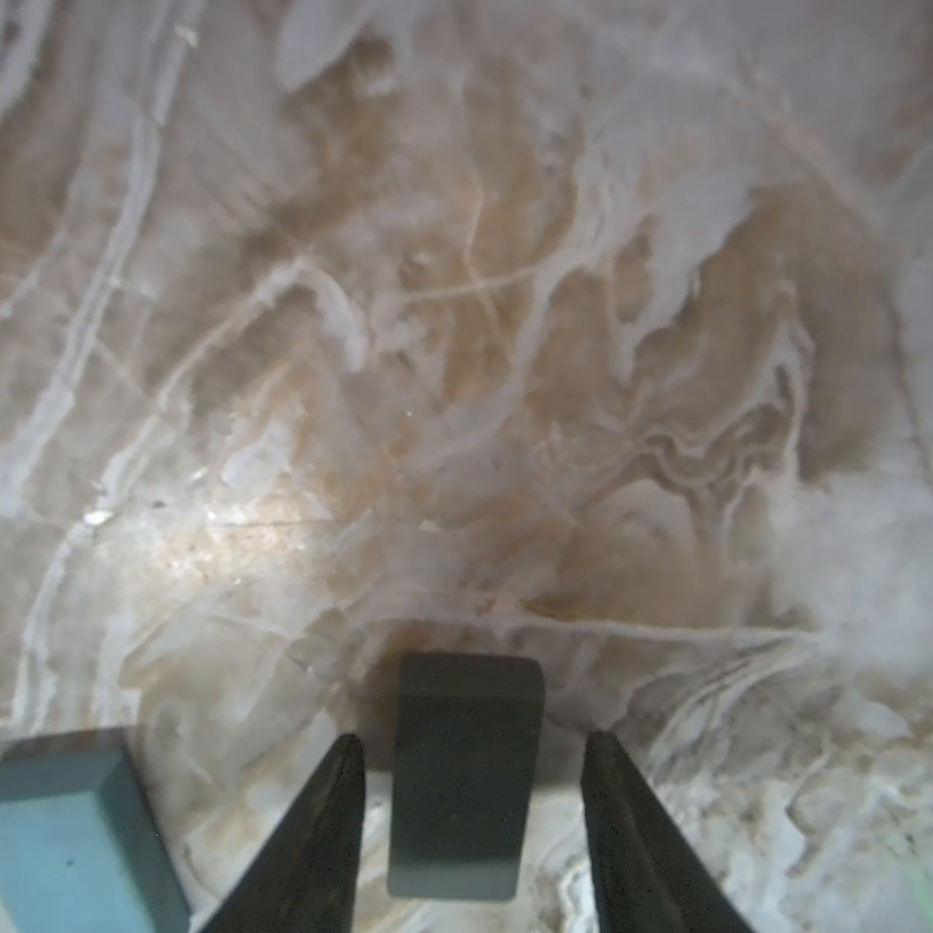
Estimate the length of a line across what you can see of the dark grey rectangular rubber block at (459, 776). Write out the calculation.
Real span: about 2.4 cm
Endpoints: (394, 773), (532, 781)
Span in pixels = sqrt((532 - 394)^2 + (781 - 773)^2) = 138 px
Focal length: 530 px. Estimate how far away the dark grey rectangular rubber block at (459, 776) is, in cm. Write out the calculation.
Distance = focal length * real span / span in pixels = 530 * 2.4 / 138 = 9.2 cm
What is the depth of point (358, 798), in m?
0.091
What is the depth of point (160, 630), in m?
0.090
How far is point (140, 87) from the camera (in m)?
0.067
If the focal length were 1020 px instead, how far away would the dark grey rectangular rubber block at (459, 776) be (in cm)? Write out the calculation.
Distance = focal length * real span / span in pixels = 1020 * 2.4 / 138 = 17.7 cm
